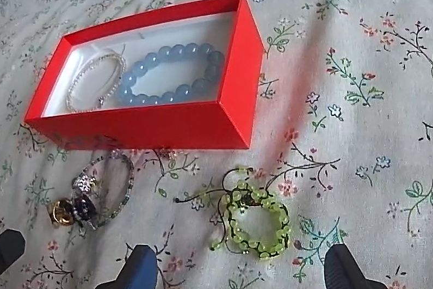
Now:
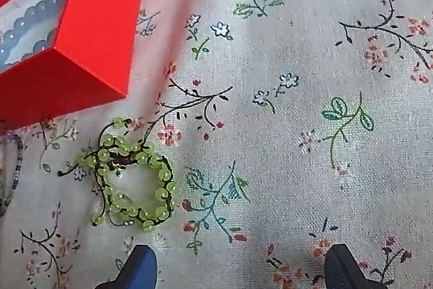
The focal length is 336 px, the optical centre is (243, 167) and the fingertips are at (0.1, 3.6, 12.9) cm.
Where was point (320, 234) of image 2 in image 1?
[393, 276]
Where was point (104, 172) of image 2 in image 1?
[233, 209]
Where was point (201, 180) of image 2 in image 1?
[311, 227]
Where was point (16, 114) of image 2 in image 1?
[135, 139]
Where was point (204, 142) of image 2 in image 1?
[316, 199]
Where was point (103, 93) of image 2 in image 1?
[232, 143]
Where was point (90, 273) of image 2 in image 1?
out of view
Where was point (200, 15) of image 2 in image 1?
[319, 95]
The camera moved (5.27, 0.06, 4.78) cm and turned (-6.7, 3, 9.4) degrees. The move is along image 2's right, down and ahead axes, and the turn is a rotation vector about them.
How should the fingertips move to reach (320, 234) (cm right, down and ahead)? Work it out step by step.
Match in image 1: (393, 276)
Lens distortion: too large to triangulate
Estimated depth ≈ 13.1 cm
Right of the camera = (x − centre x) × depth ÷ focal length = (320 − 243) × 13.1 ÷ 336 = 3.0 cm
Down from the camera = (y − centre y) × depth ÷ focal length = (234 − 167) × 13.1 ÷ 336 = 2.6 cm
From the fingertips = (right, down, depth) − fingertips = (3.0, 2.6, 13.1) − (0.1, 3.6, 12.9) = (2.9, -1.0, 0.2) cm
Between the fingers? maybe
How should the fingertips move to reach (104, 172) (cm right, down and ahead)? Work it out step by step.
Match in image 1: (233, 209)
Lens distortion: too large to triangulate
Estimated depth ≈ 15.3 cm
Right of the camera ≈ -6.7 cm
Down from the camera ≈ 0.3 cm
From the fingertips = (right, down, depth) − fingertips = (-6.7, 0.3, 15.3) − (0.1, 3.6, 12.9) = (-6.8, -3.3, 2.4) cm
Between the fingers? no
